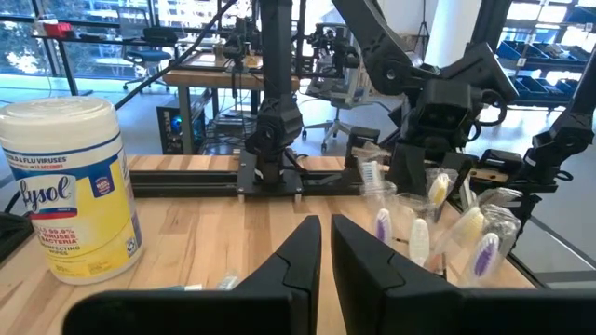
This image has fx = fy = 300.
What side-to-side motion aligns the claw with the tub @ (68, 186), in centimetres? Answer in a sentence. Measured sideways from the fingers, the position of the tub @ (68, 186) is 25.4 cm left.
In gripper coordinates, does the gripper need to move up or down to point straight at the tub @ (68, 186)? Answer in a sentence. For pointing at the tub @ (68, 186), the required vertical shift in the tool frame is down.
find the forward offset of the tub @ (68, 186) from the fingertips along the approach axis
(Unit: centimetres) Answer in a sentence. Counting only the direction the gripper points, the tub @ (68, 186) is ahead of the jaw tips by 19.1 cm.
